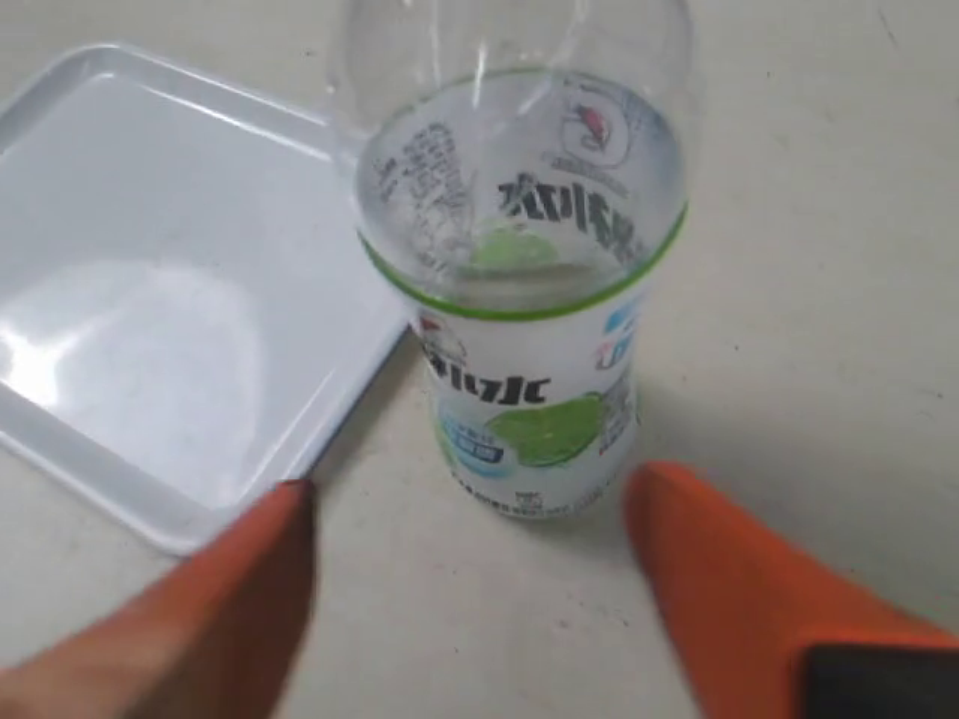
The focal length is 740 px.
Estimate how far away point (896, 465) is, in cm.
26.6
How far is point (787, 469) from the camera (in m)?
0.269
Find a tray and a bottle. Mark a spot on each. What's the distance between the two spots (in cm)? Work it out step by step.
Tray: at (90, 405), depth ≈ 30.8 cm
Bottle: at (525, 300), depth ≈ 14.8 cm
Difference across the image ≈ 17.4 cm
Depth difference = 30.8 − 14.8 = 16.0 cm
Straight-line distance = √(difference across the image² + depth difference²) = √(17.4² + 16.0²) = 23.6 cm
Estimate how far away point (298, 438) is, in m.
0.291
